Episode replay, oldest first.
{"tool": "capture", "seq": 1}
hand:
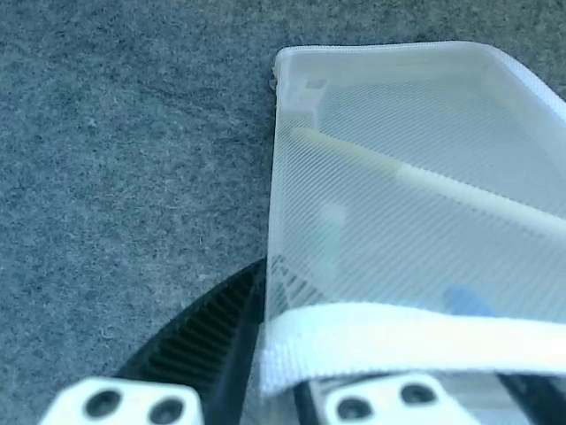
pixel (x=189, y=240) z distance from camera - 24.9 cm
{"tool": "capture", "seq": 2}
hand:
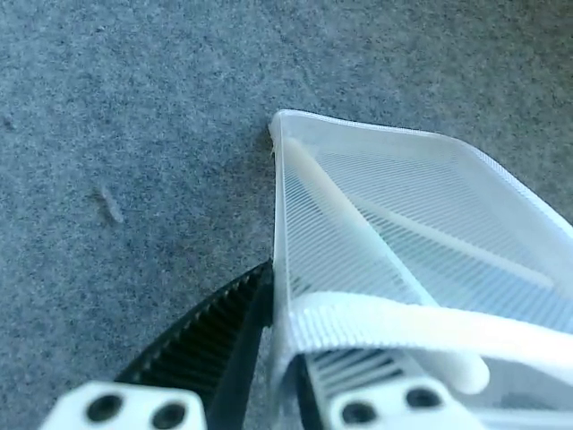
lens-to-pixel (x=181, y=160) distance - 26.1 cm
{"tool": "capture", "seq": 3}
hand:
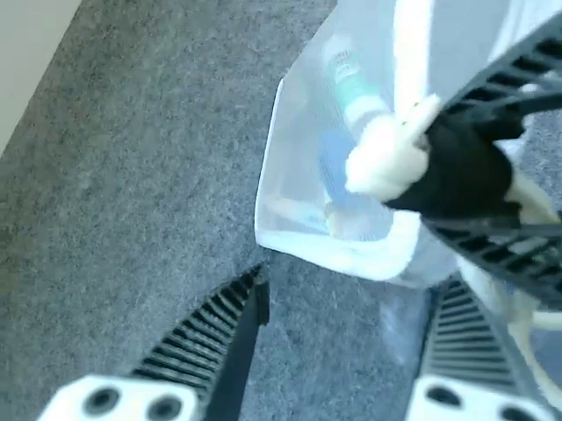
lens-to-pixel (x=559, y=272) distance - 8.0 cm
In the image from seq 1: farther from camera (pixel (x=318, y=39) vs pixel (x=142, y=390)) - pixel (x=318, y=39)
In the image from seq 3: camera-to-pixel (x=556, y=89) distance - 7.8 cm
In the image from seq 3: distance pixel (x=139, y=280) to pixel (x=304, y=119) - 18.8 cm
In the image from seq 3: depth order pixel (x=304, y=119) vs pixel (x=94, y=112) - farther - pixel (x=94, y=112)
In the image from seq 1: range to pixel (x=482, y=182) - 23.6 cm
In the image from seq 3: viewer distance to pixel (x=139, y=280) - 33.0 cm
